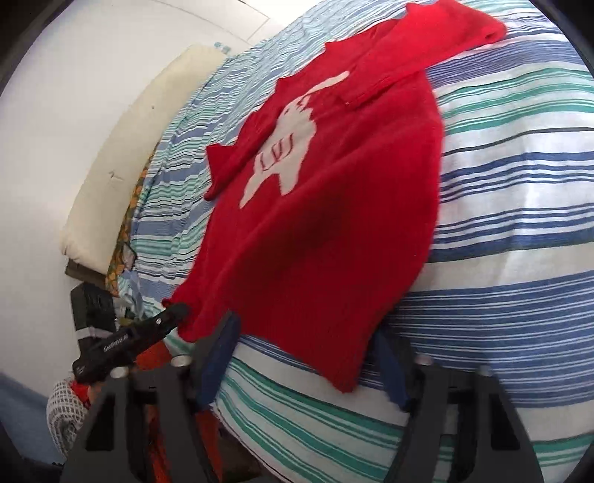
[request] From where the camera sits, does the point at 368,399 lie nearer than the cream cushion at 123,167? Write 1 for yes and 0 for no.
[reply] 1
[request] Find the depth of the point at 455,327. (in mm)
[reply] Roughly 77 mm from the viewpoint.
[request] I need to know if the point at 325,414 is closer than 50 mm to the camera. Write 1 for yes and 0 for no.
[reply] 0
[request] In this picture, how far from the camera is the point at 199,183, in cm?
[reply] 55.2 cm, roughly.
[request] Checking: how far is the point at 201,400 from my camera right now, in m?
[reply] Roughly 0.062 m.
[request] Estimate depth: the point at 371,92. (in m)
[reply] Approximately 0.167 m.
